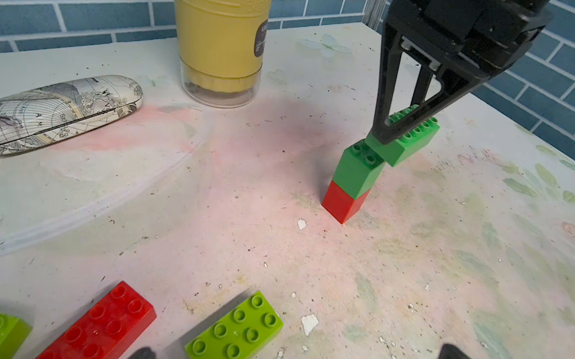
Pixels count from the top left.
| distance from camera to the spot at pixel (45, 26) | 41cm. |
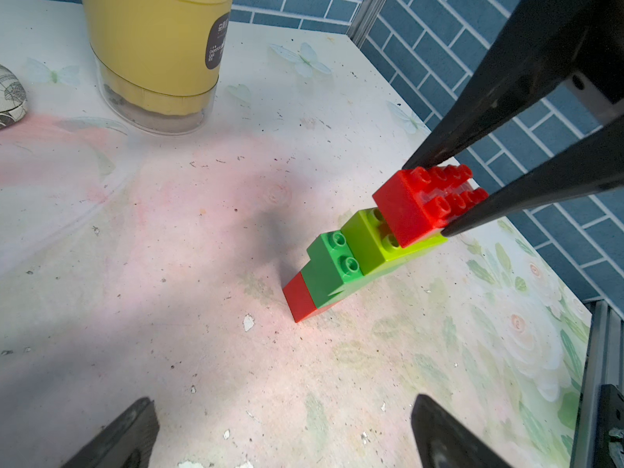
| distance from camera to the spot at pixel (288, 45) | 47cm. |
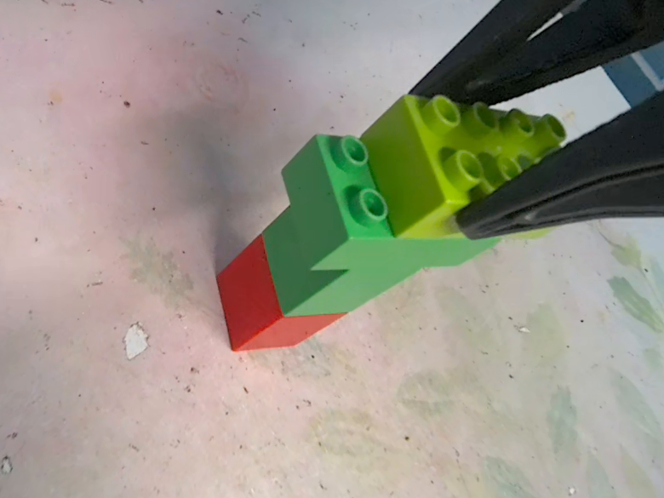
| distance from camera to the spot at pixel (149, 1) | 28cm. |
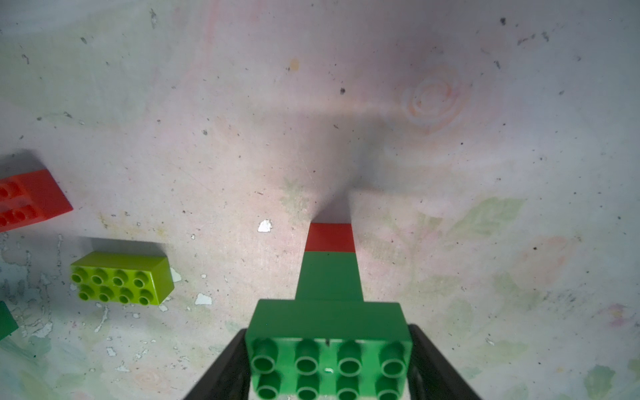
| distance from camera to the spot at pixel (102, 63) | 14cm. |
